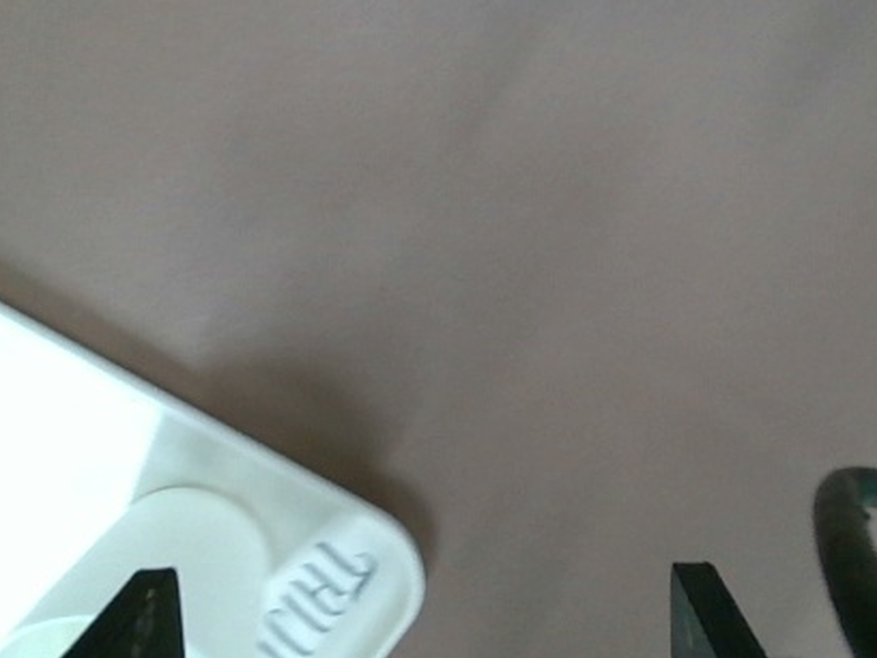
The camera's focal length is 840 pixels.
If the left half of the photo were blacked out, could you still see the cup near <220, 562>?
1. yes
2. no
2

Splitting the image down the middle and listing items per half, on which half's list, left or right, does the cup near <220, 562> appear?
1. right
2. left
2

